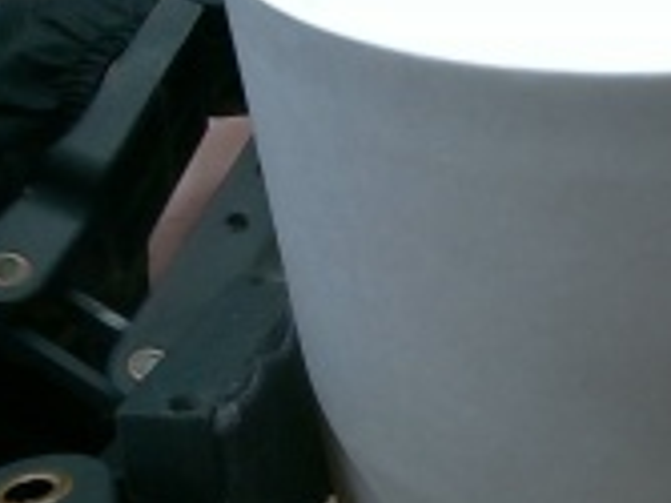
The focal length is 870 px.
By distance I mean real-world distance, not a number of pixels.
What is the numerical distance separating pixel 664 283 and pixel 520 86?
0.56 inches

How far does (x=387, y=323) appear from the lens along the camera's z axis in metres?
0.06

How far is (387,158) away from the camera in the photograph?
5.1 cm

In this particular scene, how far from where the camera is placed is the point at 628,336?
50 millimetres

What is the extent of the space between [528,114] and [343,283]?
0.069 ft

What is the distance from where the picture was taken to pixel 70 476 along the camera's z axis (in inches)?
2.86

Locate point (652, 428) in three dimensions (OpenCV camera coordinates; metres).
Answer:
(0.020, 0.011, 0.053)

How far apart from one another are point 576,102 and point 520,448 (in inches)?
1.01

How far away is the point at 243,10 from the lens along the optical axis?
0.06 m

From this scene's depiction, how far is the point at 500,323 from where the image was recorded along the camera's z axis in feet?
0.17

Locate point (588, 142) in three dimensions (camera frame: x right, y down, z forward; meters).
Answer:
(0.013, -0.006, 0.044)

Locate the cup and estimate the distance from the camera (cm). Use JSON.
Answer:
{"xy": [632, 307], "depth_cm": 4.8}

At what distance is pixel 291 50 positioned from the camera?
53mm

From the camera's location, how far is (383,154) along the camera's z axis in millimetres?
51
